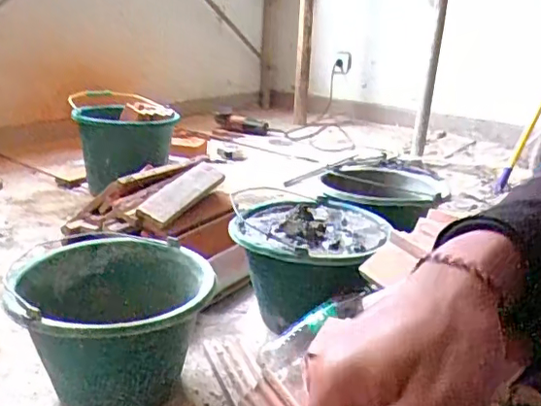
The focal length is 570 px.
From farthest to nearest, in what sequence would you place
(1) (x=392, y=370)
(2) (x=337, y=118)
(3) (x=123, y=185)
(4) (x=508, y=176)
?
(2) (x=337, y=118), (4) (x=508, y=176), (3) (x=123, y=185), (1) (x=392, y=370)

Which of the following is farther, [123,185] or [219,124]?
[219,124]

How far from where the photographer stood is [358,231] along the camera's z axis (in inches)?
39.37

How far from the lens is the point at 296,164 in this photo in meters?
2.071

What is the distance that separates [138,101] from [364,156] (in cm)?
83.1

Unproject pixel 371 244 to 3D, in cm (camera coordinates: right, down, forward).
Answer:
(17.3, 7.1, 97.0)

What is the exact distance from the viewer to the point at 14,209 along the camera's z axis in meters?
1.466

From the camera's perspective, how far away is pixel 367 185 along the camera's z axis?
1.142 m

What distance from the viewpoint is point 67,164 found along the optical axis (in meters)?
1.822

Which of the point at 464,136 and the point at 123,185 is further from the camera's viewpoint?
the point at 464,136

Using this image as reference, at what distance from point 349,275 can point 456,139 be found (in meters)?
1.686

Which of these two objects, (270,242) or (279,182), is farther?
(279,182)

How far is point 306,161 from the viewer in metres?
2.105

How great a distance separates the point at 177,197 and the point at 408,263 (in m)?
0.555

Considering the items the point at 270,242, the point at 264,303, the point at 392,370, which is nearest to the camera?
the point at 392,370

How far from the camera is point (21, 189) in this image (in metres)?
1.611

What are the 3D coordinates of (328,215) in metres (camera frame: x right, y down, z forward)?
(0.108, 0.023, 1.055)

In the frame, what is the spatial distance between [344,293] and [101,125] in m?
0.933

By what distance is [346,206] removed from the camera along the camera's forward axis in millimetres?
1085

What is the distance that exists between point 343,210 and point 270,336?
28.0 centimetres

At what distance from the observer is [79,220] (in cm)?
123.0

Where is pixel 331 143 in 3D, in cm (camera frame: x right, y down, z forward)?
(25.6, -25.0, 236.9)

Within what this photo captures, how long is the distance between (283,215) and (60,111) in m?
1.384
